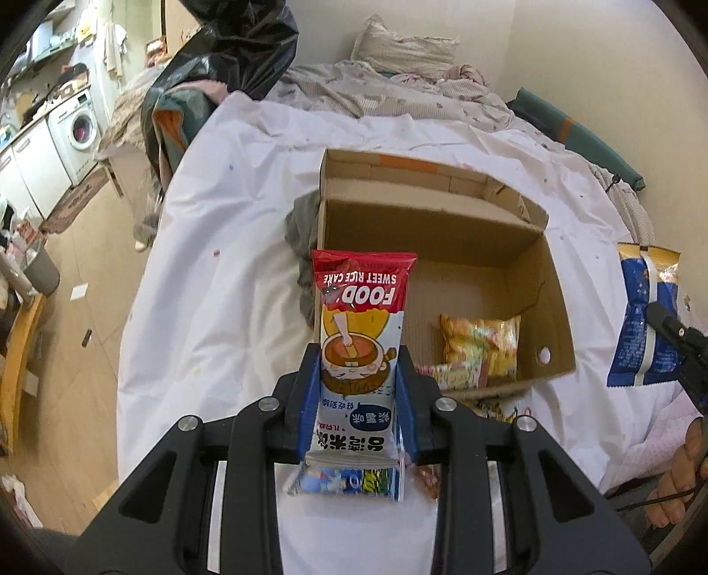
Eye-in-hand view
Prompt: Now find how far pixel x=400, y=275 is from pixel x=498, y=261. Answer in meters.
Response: It's about 0.310 meters.

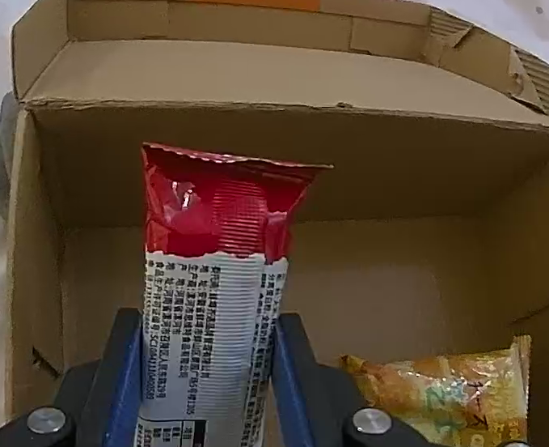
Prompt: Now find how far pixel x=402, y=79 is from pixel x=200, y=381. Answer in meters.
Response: It's about 0.221 meters.

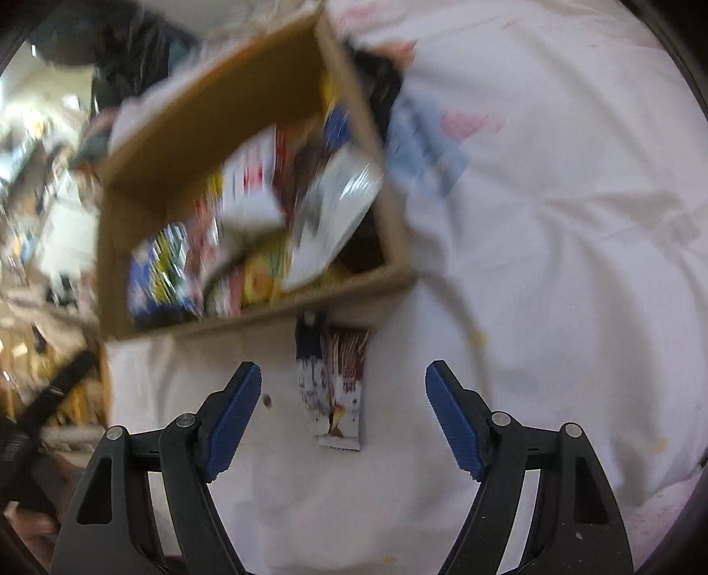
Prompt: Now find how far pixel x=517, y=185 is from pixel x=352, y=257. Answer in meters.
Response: It's about 0.126 meters.

